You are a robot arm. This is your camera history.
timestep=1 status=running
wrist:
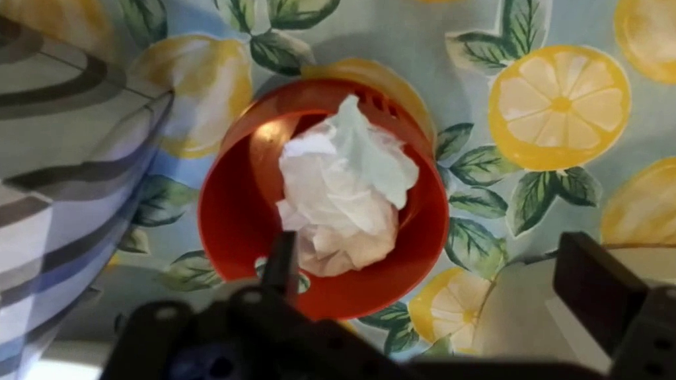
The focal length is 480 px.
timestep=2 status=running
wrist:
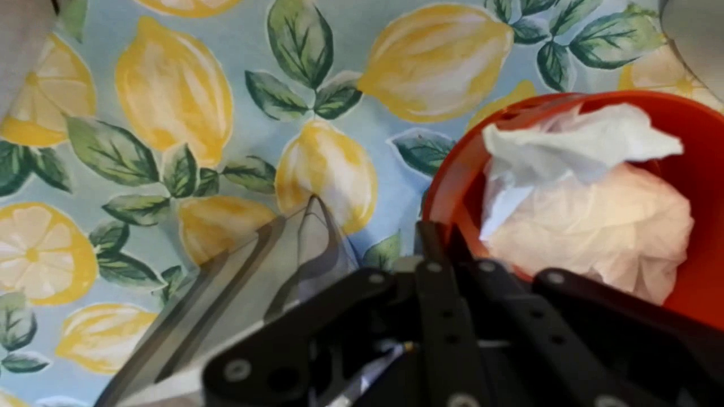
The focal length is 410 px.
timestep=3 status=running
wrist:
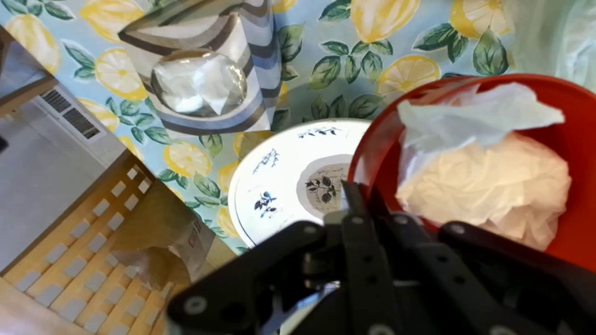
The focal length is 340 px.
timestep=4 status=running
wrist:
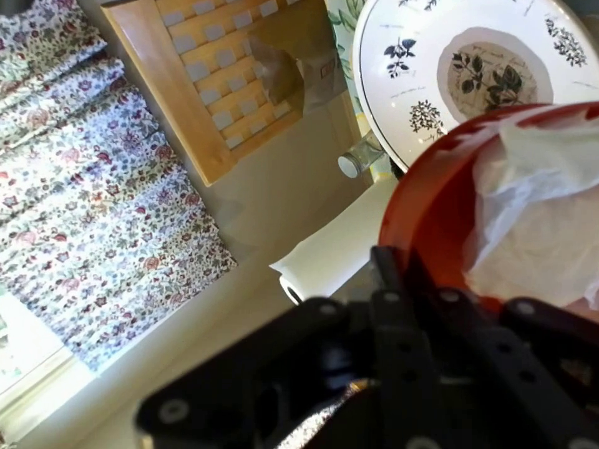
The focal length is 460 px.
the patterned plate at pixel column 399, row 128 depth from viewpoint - 26.3 in
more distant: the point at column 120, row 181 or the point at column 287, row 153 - the point at column 287, row 153
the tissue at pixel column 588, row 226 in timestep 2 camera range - 6.8 in
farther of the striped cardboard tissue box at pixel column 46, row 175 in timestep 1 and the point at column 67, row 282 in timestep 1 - the point at column 67, row 282 in timestep 1
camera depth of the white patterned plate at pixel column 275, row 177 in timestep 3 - 20.8 in
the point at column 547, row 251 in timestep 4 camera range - 6.7 in
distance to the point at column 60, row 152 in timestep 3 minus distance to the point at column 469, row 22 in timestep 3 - 42.8 in
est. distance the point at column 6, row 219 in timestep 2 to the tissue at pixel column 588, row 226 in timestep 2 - 13.5 in
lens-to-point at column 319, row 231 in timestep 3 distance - 4.7 in
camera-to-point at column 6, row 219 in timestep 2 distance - 10.7 in
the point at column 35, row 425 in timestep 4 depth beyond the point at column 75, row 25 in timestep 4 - 21.4 in
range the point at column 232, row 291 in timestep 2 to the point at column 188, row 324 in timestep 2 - 0.9 in
